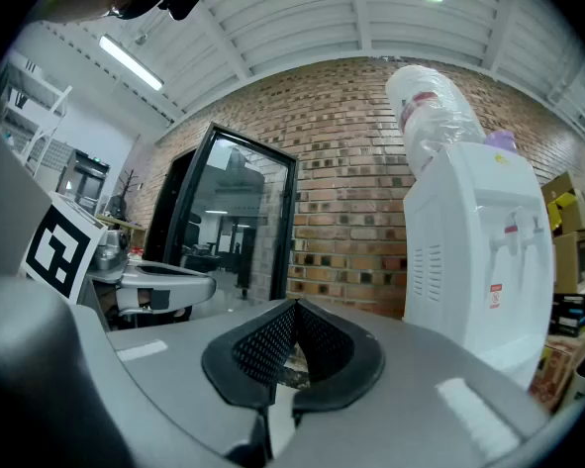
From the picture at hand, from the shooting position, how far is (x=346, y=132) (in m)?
0.692

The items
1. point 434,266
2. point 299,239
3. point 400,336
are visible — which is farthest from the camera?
point 299,239

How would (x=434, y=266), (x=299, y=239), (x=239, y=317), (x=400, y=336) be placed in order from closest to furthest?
(x=400, y=336) < (x=239, y=317) < (x=434, y=266) < (x=299, y=239)

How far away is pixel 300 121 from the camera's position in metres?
0.821

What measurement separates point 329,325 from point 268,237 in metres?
0.458

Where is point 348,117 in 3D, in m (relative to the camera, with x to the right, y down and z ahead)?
(0.332, -0.689, 0.705)

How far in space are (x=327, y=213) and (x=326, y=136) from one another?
46.5 centimetres

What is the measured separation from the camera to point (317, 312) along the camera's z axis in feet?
0.289

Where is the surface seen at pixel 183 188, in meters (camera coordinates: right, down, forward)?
(-0.315, -0.128, 0.367)

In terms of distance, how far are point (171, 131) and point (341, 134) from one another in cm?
289.0

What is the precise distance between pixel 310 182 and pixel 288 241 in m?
0.357

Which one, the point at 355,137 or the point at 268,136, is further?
the point at 268,136

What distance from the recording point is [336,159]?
685 millimetres

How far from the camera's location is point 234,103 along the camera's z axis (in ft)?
3.933

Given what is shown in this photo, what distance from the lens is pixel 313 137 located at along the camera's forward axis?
2.494 feet

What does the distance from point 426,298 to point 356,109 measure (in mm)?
1015

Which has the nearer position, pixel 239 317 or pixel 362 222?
pixel 239 317

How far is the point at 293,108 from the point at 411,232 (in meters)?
1.085

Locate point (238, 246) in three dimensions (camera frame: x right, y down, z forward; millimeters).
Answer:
(-174, 42, 463)

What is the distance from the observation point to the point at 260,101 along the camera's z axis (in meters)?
1.033

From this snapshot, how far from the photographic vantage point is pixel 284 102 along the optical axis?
0.919m

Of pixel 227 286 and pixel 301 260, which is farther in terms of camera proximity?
pixel 301 260

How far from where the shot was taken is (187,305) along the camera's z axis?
12.7 centimetres
